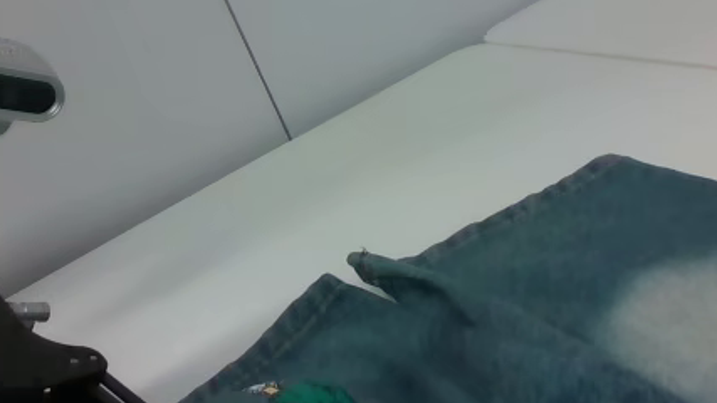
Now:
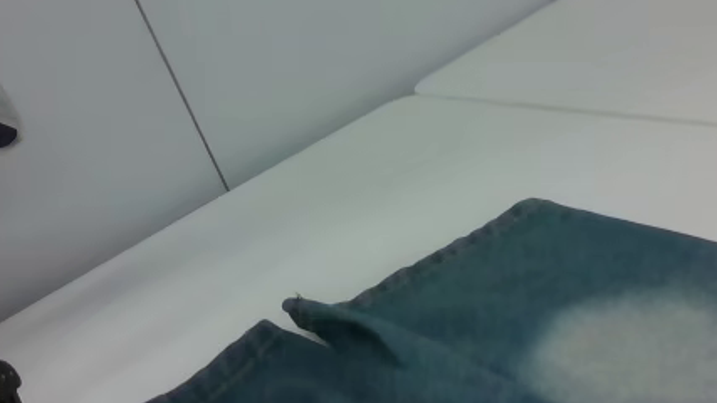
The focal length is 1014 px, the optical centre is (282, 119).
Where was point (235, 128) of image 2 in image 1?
[299, 76]
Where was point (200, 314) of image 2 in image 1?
[263, 265]
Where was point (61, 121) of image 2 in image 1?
[124, 67]
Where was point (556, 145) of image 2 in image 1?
[635, 98]
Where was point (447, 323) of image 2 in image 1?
[519, 281]
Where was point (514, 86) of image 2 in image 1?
[590, 35]
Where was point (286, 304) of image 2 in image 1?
[350, 258]
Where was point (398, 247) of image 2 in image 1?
[467, 202]
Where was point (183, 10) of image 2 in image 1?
out of view
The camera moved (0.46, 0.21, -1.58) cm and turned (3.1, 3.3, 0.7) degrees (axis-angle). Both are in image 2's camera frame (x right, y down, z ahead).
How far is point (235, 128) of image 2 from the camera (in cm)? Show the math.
In image 1: (299, 76)
Lens distortion: small
With the camera's turn undone = (299, 76) rotated by (-3.1, -3.3, -0.7) degrees = (240, 131)
Shift in x = 240 − 235 = 5 px, too small to triangulate
Estimated depth ≈ 93.5 cm
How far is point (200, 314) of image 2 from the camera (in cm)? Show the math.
In image 1: (263, 265)
Lens distortion: small
With the camera's turn undone = (263, 265) rotated by (-3.1, -3.3, -0.7) degrees = (206, 323)
Shift in y = 323 − 314 = 9 px, too small to triangulate
Estimated depth ≈ 69.6 cm
